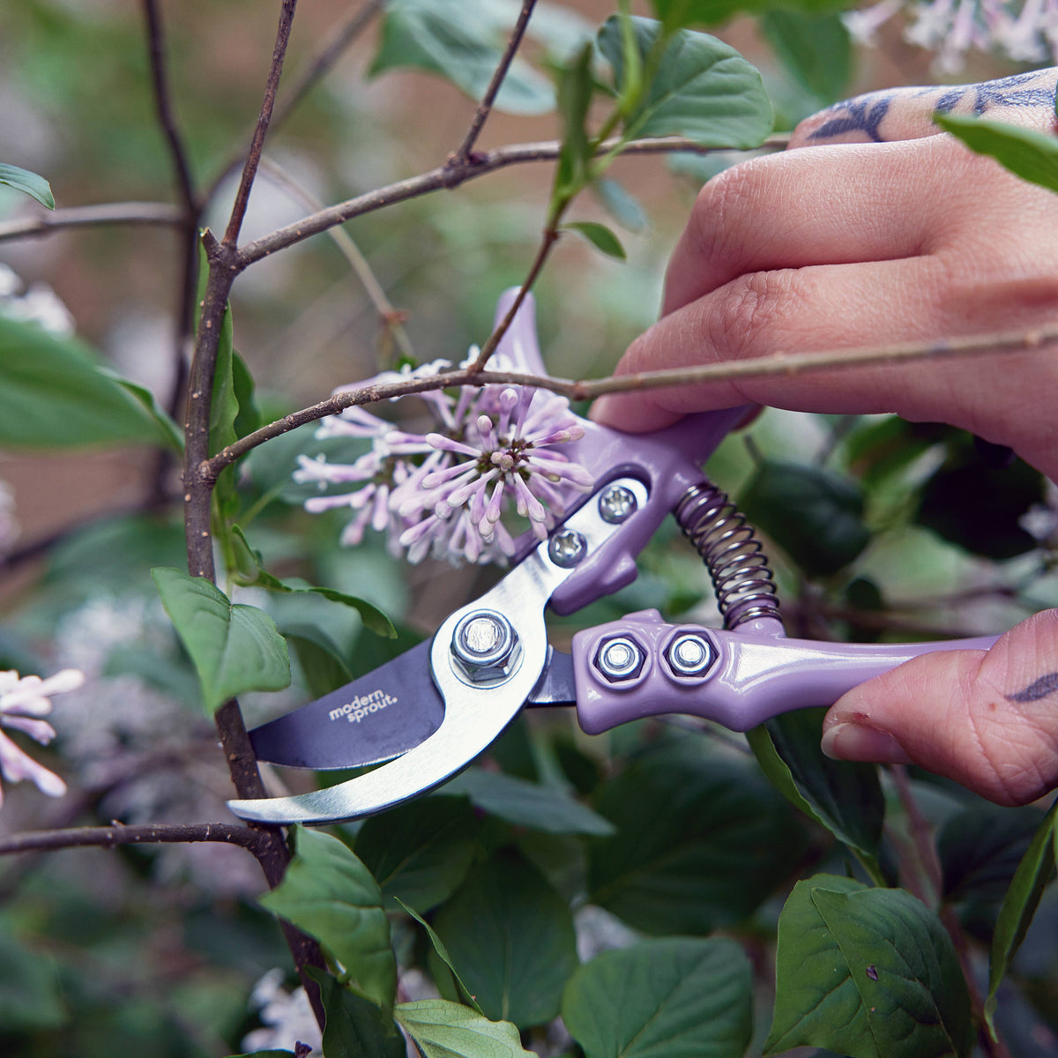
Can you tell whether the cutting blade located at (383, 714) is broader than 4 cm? No.
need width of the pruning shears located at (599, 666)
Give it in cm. 7.3 cm.
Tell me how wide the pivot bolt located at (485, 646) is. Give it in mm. 13 mm.
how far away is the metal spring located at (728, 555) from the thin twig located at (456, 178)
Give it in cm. 8.1 cm.
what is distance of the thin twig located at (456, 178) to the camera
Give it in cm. 20.7 cm.
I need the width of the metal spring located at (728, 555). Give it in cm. 1.0 cm.
